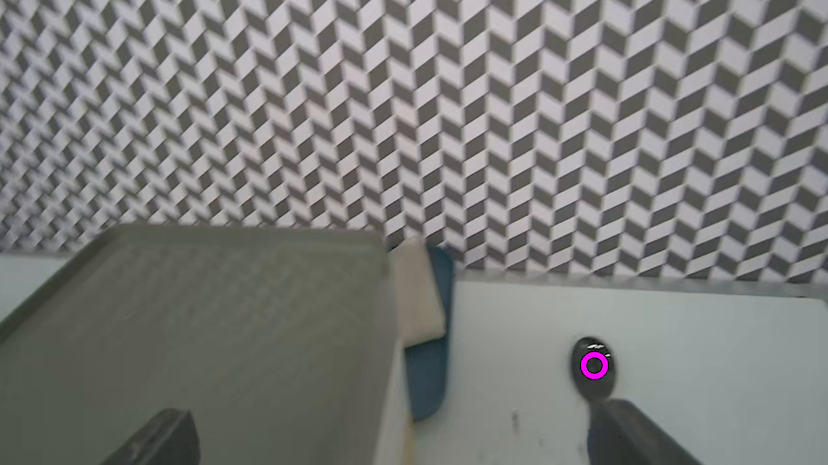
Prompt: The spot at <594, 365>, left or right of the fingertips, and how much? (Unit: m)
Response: 0.200 m right

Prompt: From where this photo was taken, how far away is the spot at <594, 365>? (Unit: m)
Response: approx. 0.391 m

